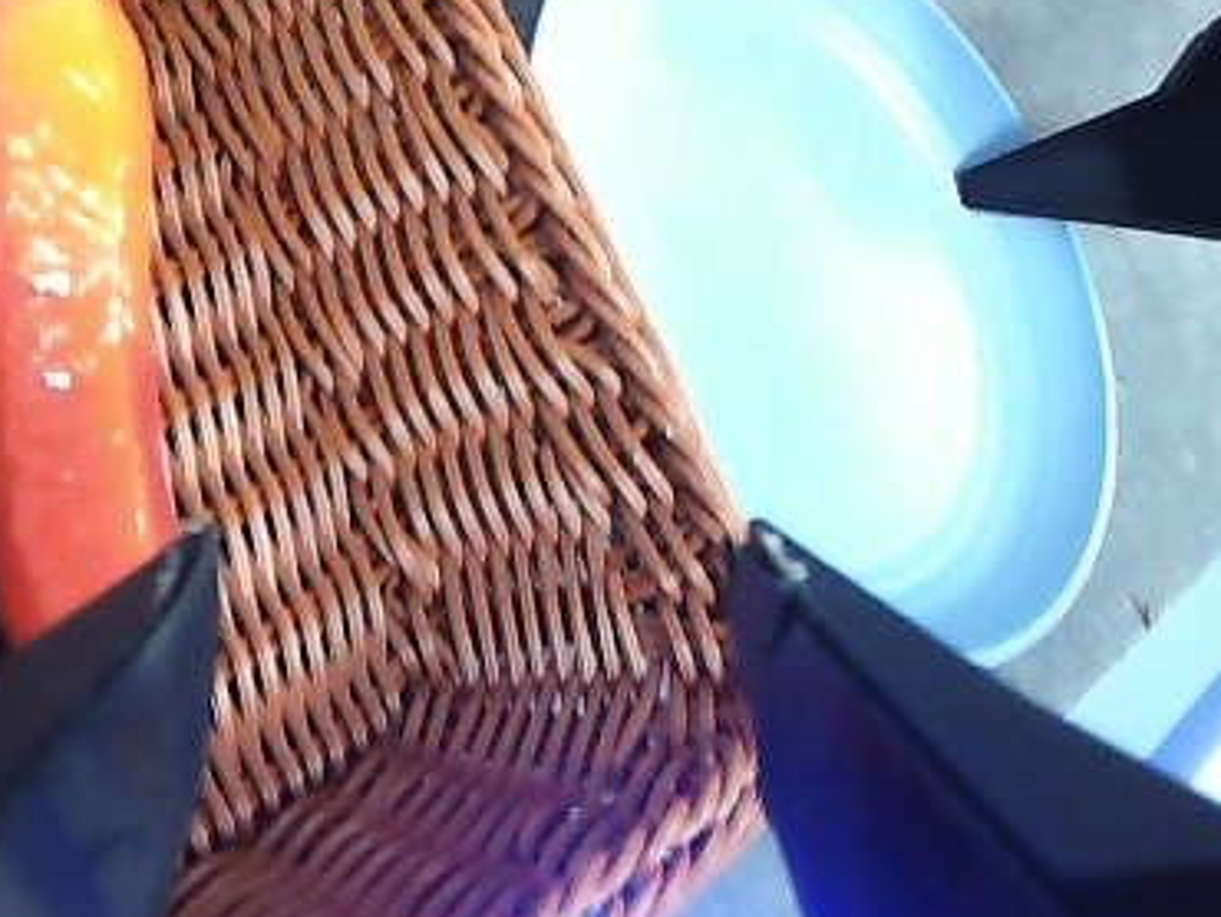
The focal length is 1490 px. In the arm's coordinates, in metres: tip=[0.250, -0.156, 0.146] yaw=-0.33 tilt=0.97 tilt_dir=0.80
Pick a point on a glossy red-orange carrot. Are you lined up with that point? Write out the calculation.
Glossy red-orange carrot: pixel (44, 285)
Going straight down, the gripper lands at: (25, 787)
Offset right in the image ~ -0.019 m
Offset up in the image ~ 0.063 m
Image right, in the arm's axes = (cos(yaw), sin(yaw)) = (cos(-0.33), sin(-0.33)) = (0.946, -0.324)
Image up, in the arm's axes = (-sin(yaw), cos(yaw)) = (0.324, 0.946)
Move = offset right * image right + offset up * image up = -0.019 * (0.946, -0.324) + 0.063 * (0.324, 0.946) = (0.002, 0.066) m
New position = tip + move = (0.250, -0.156) + (0.002, 0.066) = (0.252, -0.090) m
Length of the move = sqrt(0.002**2 + 0.066**2) = 0.066 m
Lined up (within 0.02 m)? 0.066 >= 0.02, so no
